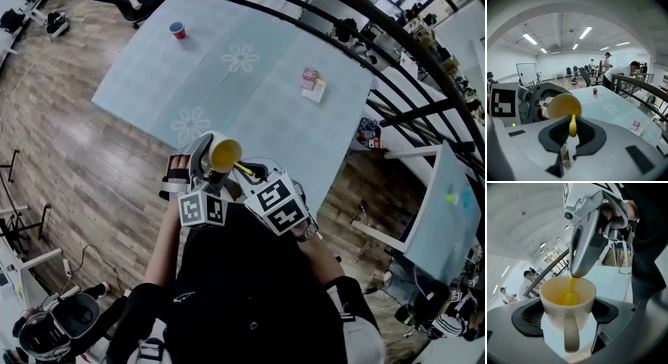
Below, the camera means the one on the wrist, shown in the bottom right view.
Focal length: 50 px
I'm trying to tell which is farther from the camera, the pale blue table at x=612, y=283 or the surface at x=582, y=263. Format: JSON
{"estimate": "pale blue table at x=612, y=283"}

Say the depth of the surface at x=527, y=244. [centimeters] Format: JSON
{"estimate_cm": 289.9}

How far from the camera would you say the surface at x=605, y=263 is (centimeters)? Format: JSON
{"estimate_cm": 144.6}

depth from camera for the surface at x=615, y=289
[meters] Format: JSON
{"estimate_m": 0.326}

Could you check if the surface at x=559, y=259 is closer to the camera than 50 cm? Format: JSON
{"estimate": false}

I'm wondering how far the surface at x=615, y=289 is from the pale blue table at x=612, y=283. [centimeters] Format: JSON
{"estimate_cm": 5.1}

